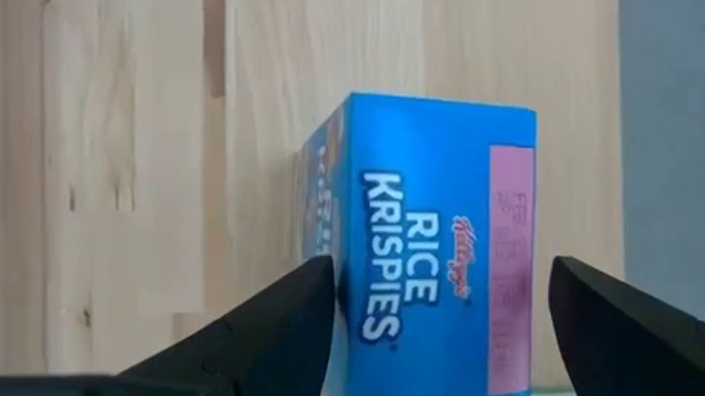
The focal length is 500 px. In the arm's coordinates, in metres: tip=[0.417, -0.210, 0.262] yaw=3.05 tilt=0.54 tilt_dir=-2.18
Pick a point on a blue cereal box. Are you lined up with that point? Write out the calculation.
Blue cereal box: pixel (417, 165)
Going straight down, the gripper lands at: (446, 279)
Gap right in the image: about -0.008 m
Gap up in the image: about 0.023 m
Image right, in the arm's axes = (cos(yaw), sin(yaw)) = (cos(3.05), sin(3.05)) = (-0.996, 0.091)
Image up, in the arm's axes = (-sin(yaw), cos(yaw)) = (-0.091, -0.996)
Move = gap right * image right + gap up * image up = -0.008 * (-0.996, 0.091) + 0.023 * (-0.091, -0.996) = (0.006, -0.024) m
New position = tip + move = (0.417, -0.210) + (0.006, -0.024) = (0.423, -0.234) m
Length of the move = sqrt(0.006^2 + (-0.024)^2) = 0.025 m
Lined up (within 0.02 m)? 0.025 >= 0.02, so no
